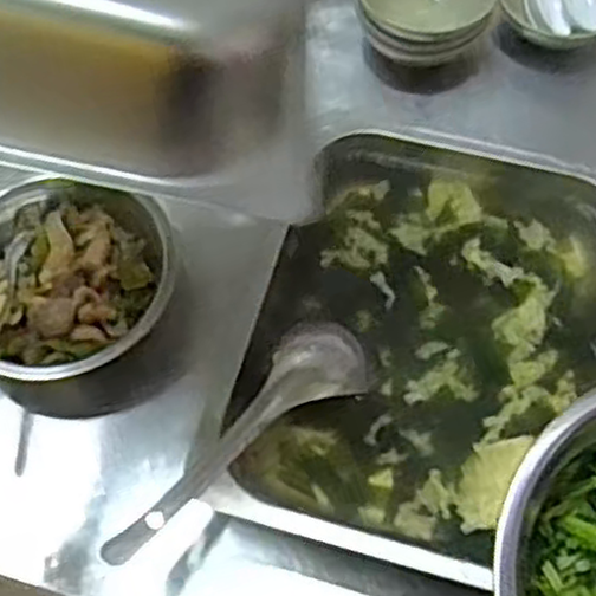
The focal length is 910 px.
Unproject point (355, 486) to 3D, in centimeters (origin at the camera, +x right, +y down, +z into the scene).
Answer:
(3.9, 12.8, 62.6)

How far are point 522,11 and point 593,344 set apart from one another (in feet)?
1.05

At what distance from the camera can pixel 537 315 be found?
66.5 centimetres

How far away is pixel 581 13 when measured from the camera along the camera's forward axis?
0.78 m

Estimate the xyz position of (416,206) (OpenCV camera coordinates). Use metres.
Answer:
(0.093, -0.072, 0.713)

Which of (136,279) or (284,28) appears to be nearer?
(284,28)

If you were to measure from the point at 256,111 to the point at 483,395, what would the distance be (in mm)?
343

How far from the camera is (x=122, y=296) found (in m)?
0.68

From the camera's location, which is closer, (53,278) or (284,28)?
(284,28)

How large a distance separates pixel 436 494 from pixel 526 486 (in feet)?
0.92

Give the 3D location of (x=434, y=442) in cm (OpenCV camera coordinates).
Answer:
(9.3, 9.8, 62.7)

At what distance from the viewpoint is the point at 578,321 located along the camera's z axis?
66.1 centimetres

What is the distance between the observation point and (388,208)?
71.5 cm

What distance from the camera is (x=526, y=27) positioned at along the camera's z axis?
0.79 metres

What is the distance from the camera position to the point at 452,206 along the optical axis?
2.317 feet

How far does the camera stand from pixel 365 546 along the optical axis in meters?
0.56

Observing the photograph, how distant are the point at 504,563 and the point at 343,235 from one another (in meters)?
0.40

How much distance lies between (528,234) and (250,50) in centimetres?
39.8

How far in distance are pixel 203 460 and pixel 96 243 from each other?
198 millimetres

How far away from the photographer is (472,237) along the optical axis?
70.0 cm
